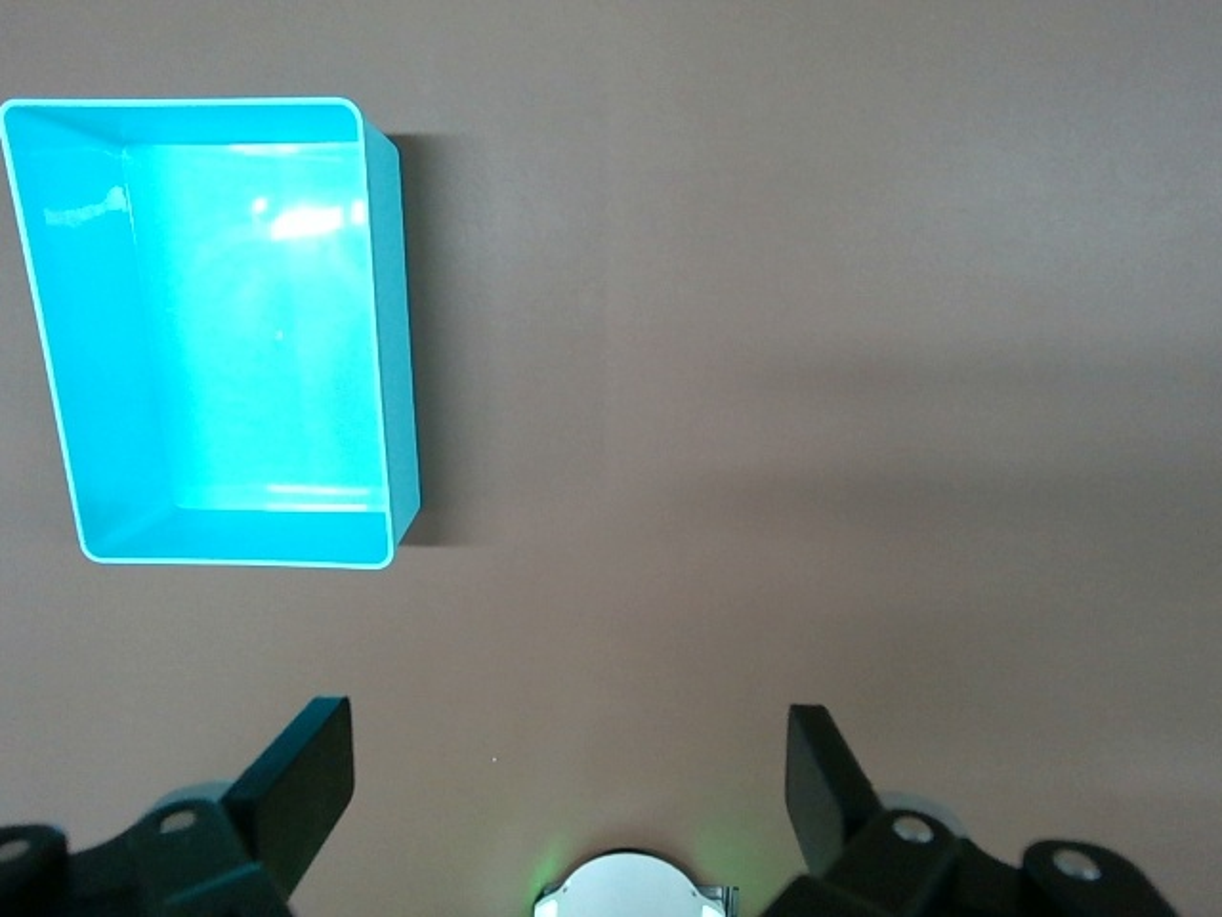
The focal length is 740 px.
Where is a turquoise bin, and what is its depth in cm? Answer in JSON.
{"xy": [214, 239], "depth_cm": 58.9}
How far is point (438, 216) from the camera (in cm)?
57.7
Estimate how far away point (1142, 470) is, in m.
0.606
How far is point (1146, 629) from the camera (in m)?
0.641
